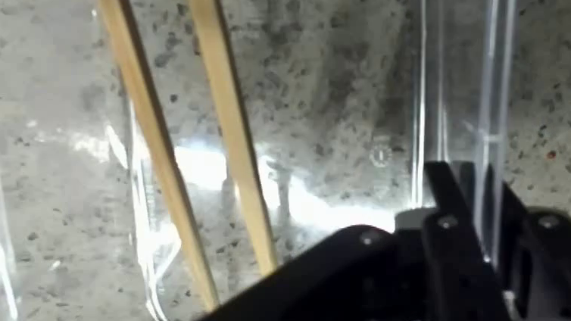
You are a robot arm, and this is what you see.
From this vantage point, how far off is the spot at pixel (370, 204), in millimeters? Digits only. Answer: 197
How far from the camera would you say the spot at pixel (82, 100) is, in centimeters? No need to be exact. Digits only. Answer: 20
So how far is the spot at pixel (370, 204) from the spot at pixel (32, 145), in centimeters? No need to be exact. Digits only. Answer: 12
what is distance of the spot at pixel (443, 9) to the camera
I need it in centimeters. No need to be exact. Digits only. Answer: 17
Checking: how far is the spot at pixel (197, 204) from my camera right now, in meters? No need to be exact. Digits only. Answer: 0.20
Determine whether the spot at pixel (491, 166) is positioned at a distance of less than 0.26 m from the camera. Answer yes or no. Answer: yes
